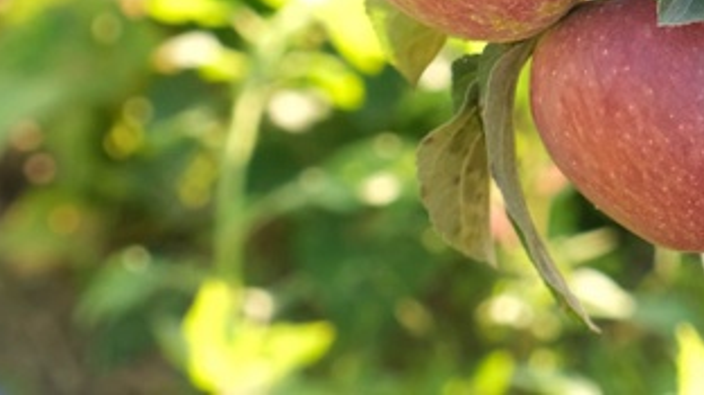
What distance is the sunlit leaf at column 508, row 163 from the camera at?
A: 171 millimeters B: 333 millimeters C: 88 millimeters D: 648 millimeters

D

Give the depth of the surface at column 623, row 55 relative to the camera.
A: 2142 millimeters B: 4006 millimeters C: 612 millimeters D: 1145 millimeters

C

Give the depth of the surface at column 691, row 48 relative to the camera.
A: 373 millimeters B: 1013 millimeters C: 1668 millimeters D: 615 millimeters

D

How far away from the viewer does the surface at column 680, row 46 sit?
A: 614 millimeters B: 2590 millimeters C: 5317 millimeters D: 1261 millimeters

A

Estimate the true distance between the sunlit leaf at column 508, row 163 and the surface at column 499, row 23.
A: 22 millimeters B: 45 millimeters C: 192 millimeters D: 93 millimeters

B

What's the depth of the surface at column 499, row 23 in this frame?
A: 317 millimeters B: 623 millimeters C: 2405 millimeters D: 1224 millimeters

B

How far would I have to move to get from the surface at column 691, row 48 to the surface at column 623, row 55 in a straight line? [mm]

17 millimeters

